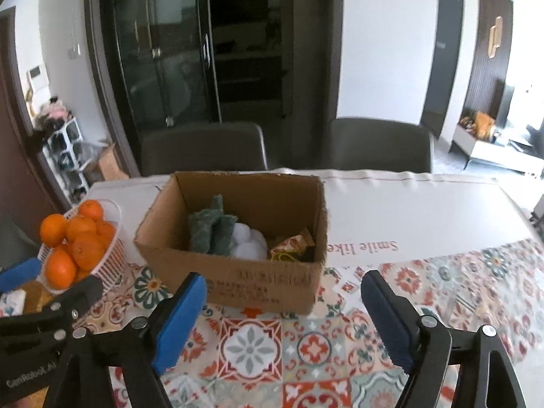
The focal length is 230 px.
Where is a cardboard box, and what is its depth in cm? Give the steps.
Pixel: (278, 205)
Opposite edges: (225, 305), (236, 173)
Apparent span = sqrt((236 - 225)^2 + (305 - 173)^2) = 132 px
Physical span: about 19.9 cm
Distance from the camera = focal length * physical span / apparent span = 230 * 19.9 / 132 = 34.7 cm
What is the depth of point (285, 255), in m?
0.350
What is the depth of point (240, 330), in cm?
31.5
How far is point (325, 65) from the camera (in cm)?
127.6
